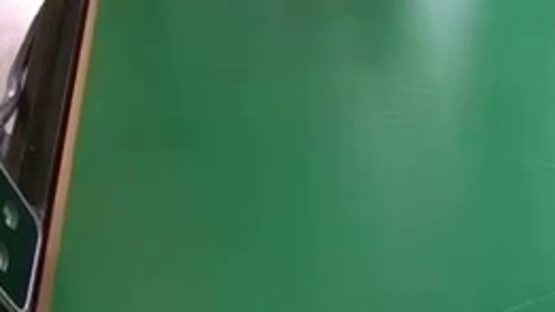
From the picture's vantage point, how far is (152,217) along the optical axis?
296 millimetres

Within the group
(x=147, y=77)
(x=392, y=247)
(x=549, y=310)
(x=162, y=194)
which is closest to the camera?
(x=549, y=310)

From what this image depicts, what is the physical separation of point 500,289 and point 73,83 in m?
0.23

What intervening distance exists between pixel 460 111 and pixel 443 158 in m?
0.04

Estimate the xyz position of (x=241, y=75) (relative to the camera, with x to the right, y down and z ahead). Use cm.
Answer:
(-1.5, -3.9, 36.0)

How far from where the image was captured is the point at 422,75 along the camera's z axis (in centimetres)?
35.6

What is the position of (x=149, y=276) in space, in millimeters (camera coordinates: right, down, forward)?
(-46, 46, 275)

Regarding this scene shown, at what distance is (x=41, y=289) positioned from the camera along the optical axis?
27.4cm

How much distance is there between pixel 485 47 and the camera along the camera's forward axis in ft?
1.22

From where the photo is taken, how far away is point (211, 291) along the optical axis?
10.53 inches

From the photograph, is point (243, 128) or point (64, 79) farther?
point (64, 79)

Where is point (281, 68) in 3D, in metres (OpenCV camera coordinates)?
(0.004, -0.043, 0.363)

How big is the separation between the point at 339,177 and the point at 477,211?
0.204 ft

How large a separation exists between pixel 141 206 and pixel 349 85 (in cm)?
11.8

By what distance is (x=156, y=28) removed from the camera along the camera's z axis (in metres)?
0.39

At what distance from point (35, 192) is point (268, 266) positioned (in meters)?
0.10

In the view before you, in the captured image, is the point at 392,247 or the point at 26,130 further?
the point at 26,130

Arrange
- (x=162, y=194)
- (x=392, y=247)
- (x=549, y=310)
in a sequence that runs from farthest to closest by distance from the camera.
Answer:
(x=162, y=194) → (x=392, y=247) → (x=549, y=310)

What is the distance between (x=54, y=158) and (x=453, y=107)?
7.16 inches

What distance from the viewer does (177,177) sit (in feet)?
1.02

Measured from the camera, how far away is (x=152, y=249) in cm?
28.4

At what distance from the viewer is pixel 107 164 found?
0.32 m
